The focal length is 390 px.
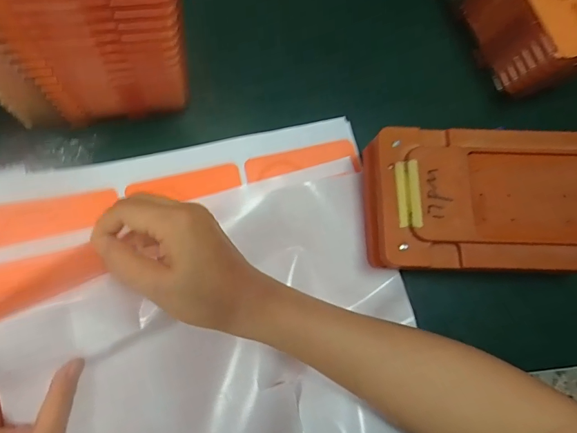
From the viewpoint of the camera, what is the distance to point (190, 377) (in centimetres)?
33.8

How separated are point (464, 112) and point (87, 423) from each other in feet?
1.601

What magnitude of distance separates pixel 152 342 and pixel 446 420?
9.01 inches

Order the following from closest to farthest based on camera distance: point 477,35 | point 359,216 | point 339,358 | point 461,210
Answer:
point 339,358
point 461,210
point 359,216
point 477,35

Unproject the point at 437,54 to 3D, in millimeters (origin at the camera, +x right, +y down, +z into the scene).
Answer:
(167, -187, 462)

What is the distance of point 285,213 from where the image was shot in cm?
36.5

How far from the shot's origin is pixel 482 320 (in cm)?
39.9

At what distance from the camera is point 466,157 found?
329 millimetres

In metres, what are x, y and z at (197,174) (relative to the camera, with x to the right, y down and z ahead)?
(-0.090, -0.041, 0.372)

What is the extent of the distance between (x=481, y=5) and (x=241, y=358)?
15.92 inches

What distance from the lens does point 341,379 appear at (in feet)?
0.909

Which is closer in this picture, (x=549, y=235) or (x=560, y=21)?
(x=549, y=235)

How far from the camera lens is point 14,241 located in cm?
31.6

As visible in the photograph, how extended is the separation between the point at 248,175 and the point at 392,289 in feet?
0.532

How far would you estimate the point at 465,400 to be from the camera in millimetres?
260

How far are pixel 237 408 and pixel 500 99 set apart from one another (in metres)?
0.399

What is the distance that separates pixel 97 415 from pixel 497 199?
0.367 m

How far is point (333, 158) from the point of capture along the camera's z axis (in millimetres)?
384

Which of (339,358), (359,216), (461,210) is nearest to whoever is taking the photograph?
(339,358)

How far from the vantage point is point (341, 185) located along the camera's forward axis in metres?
0.371

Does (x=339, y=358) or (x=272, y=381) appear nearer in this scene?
(x=339, y=358)

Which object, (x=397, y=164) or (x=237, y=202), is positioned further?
(x=237, y=202)

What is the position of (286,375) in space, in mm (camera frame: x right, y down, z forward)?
(-4, 134, 342)
